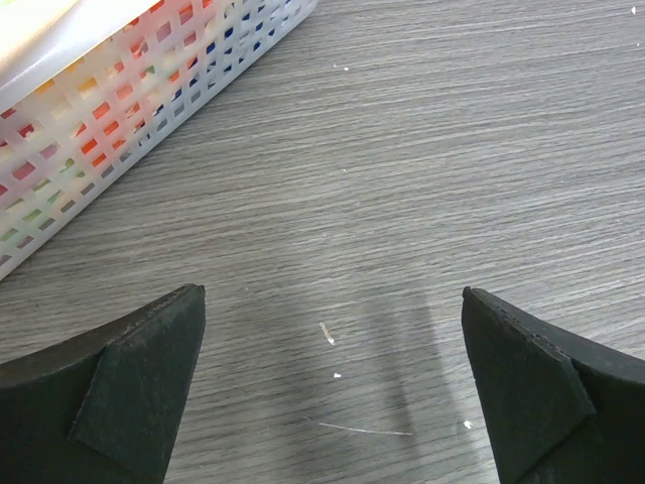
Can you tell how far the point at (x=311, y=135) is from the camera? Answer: About 0.22 m.
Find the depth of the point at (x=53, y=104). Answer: Somewhere near 0.14 m.
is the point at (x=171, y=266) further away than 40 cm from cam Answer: Nope
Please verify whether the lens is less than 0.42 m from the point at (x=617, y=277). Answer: Yep
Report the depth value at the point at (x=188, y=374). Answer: Roughly 0.13 m.
